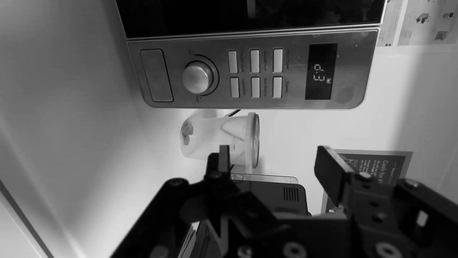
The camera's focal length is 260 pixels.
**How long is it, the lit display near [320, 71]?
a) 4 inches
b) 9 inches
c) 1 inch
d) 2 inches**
d

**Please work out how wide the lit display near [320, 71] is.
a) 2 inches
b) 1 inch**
b

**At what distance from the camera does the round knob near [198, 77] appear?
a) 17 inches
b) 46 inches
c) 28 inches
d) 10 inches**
d

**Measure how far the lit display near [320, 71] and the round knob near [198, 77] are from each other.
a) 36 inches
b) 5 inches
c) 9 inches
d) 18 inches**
b

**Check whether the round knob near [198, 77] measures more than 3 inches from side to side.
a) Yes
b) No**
b

